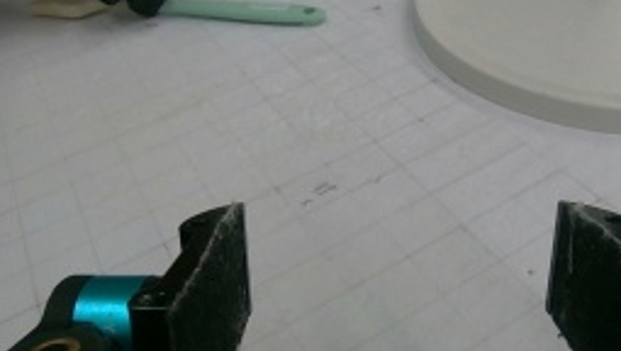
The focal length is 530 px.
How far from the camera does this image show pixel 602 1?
0.26 metres

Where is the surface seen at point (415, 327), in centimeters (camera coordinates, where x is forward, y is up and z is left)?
(16.0, -4.8, -3.3)

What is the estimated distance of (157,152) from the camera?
0.805 ft

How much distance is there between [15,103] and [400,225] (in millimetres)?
223

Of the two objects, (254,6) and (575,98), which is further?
(254,6)

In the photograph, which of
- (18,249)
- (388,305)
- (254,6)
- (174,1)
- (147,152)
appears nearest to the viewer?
(388,305)

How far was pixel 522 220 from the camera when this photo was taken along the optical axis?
0.601 feet

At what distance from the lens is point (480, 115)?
0.23m

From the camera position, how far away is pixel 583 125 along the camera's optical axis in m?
0.21

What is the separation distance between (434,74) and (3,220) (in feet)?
0.66

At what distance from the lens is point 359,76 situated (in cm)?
26.4

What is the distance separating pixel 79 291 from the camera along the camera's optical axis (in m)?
0.08

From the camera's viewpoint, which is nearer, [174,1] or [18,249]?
[18,249]

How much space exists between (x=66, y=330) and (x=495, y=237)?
0.15 m

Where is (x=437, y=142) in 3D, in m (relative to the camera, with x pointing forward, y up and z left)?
(0.220, 0.013, -0.053)

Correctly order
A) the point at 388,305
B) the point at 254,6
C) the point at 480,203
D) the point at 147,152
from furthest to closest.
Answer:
1. the point at 254,6
2. the point at 147,152
3. the point at 480,203
4. the point at 388,305

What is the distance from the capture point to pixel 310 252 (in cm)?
18.9

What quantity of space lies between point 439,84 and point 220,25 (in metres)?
0.14

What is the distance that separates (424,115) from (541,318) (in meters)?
0.11

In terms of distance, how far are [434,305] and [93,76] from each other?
0.23 meters

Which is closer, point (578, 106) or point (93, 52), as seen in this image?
point (578, 106)

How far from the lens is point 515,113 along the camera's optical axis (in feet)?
0.74

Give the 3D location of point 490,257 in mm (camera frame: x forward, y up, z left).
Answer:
(175, -28, -61)
